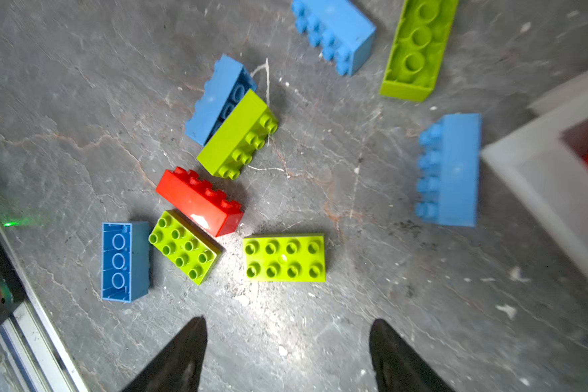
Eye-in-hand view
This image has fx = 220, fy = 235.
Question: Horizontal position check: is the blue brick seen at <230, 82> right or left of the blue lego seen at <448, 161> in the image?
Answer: left

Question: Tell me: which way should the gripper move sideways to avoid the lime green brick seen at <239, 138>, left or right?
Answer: right

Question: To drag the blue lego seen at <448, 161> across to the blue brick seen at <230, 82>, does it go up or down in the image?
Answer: up

